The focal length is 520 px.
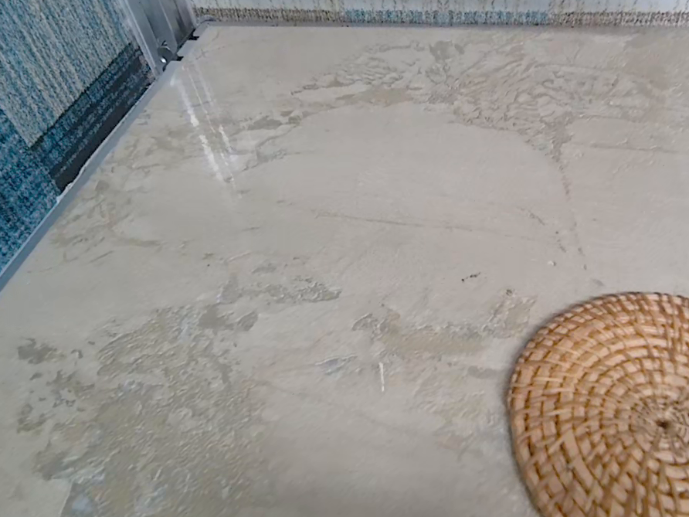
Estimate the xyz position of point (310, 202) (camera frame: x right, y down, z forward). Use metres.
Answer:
(-0.015, -0.026, 0.270)

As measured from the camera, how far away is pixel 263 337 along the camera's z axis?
220mm

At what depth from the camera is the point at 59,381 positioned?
224 mm

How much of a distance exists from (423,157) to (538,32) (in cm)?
14.5

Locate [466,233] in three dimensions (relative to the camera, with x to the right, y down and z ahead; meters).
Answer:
(0.058, -0.011, 0.237)

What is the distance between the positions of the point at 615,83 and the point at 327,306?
217 mm

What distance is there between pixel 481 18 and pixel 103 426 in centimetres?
33.2

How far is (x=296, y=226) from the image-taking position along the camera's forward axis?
0.261 meters

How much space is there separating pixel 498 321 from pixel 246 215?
13.7 cm

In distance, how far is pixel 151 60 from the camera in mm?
469

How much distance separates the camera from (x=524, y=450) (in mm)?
163

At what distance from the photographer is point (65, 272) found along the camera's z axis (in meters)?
0.266

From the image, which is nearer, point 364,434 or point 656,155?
point 364,434

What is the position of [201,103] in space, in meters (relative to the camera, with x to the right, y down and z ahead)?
(-0.086, -0.089, 0.350)

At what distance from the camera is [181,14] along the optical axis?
45.7 cm

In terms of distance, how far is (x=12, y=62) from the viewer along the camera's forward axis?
0.359 m

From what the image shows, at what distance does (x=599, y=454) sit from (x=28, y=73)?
1.269 ft

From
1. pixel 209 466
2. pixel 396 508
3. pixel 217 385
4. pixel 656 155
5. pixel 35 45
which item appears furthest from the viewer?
pixel 35 45

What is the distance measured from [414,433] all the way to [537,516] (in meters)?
0.048

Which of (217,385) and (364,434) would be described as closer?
(364,434)

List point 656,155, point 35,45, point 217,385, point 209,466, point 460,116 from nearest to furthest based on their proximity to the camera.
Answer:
point 209,466
point 217,385
point 656,155
point 460,116
point 35,45

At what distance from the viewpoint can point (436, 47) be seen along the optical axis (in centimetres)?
35.4

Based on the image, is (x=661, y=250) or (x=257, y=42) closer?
(x=661, y=250)
